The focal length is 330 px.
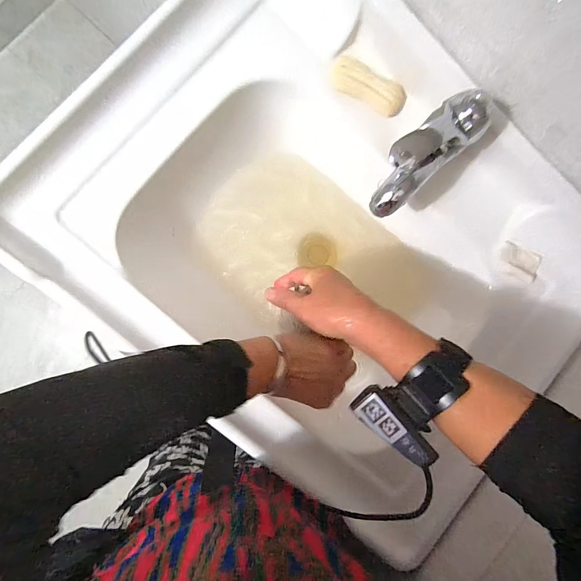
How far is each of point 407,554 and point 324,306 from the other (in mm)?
298

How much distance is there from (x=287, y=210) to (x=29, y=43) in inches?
47.70

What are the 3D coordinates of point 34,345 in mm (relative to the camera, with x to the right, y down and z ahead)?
(-834, 180, 1066)

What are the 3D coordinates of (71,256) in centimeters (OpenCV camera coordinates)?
(-23.1, -3.5, 34.6)

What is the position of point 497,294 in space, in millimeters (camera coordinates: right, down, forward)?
(268, 5, 423)

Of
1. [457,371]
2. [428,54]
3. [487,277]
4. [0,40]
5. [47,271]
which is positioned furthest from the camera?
[0,40]

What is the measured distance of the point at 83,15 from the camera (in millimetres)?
1102

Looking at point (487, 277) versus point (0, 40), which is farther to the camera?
point (0, 40)

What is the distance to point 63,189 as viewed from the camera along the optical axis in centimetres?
34.4

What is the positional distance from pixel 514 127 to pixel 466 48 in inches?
3.78

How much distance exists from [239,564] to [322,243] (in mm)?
400

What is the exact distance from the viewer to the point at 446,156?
0.343m

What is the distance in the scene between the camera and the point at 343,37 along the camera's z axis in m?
0.381

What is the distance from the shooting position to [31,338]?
105.7cm

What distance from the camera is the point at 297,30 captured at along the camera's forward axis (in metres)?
0.383

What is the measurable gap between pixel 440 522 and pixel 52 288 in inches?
19.32

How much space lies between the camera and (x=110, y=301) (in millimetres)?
346

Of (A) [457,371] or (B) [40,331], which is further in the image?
(B) [40,331]

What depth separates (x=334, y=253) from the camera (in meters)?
0.511

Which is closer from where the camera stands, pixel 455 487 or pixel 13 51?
pixel 455 487

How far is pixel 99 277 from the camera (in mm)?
352

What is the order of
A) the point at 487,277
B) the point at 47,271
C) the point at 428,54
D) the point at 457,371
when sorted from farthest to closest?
the point at 487,277 > the point at 428,54 > the point at 47,271 > the point at 457,371

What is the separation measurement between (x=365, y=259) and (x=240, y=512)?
0.366 m
